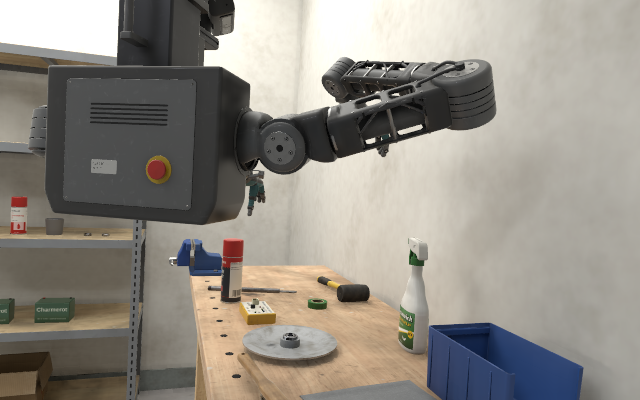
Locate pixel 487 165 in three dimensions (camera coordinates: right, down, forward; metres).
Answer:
(0.402, -0.083, 1.102)

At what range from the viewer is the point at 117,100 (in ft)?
2.581

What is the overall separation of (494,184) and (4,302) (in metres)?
2.248

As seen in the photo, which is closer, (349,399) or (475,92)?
(475,92)

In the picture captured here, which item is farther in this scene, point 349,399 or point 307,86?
point 307,86

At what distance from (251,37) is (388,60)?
1.370m

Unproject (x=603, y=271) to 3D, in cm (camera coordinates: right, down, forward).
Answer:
(49.2, 12.4, 79.6)

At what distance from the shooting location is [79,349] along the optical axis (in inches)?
101.00

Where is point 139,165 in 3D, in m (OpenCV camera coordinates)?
(-0.307, -0.059, 0.782)

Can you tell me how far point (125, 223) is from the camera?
2.599 m

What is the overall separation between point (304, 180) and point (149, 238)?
95.3 centimetres

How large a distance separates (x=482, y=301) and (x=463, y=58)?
0.627m

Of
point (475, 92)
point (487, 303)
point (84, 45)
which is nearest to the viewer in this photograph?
point (475, 92)

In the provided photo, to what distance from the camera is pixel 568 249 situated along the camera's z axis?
86.8 cm

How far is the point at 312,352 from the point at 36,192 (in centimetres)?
208.5

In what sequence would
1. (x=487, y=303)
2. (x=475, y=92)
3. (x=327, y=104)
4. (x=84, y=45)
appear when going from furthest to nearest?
(x=84, y=45)
(x=327, y=104)
(x=487, y=303)
(x=475, y=92)

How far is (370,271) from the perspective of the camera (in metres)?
1.718

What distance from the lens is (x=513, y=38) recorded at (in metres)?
1.034

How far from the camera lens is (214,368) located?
3.131ft

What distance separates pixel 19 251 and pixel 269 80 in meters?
1.674

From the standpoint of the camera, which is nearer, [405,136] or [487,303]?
[405,136]

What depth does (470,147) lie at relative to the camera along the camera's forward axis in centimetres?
116.8

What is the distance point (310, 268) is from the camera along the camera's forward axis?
6.831 feet
